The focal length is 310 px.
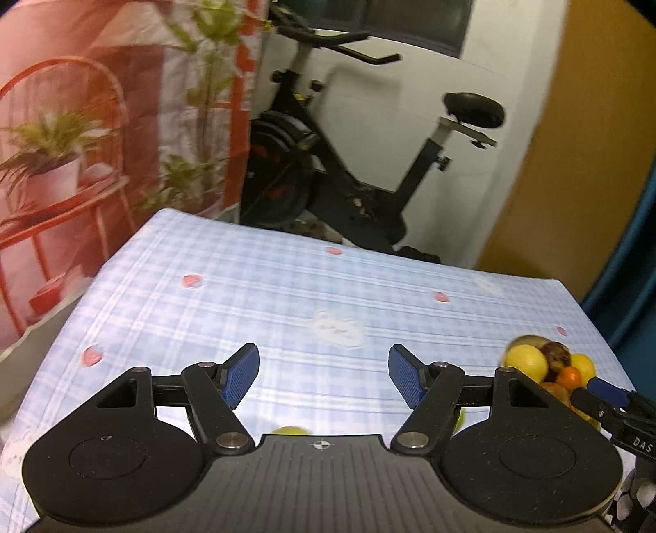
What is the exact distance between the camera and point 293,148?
41.26 inches

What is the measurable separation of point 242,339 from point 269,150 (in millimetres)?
972

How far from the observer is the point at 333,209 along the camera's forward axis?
3.830 feet

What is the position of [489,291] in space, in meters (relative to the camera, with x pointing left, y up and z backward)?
(-0.284, -0.030, -0.479)

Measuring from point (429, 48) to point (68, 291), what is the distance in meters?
1.471

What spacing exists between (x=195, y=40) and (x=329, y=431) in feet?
3.047

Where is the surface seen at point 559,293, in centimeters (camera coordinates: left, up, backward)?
(-51.8, -4.2, -53.9)

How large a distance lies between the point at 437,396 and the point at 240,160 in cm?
111.4

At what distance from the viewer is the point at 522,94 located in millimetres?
876

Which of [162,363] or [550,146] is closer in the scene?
[162,363]

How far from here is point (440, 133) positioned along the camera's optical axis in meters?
0.849

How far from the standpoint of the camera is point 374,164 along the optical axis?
4.154 ft

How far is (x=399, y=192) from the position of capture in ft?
3.291

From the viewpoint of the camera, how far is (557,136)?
0.459 meters

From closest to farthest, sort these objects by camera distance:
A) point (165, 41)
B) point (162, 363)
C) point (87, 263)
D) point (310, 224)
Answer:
point (162, 363)
point (165, 41)
point (87, 263)
point (310, 224)

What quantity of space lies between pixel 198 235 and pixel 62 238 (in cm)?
44.6

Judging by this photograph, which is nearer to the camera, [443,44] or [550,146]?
[550,146]

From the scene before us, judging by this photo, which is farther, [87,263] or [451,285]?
[87,263]

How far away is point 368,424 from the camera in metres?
0.256

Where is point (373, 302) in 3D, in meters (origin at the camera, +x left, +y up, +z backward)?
(-0.062, -0.036, -0.396)

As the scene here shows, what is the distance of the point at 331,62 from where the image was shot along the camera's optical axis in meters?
1.113

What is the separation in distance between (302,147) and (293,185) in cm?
16.8

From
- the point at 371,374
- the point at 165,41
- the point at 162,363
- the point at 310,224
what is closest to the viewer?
the point at 162,363
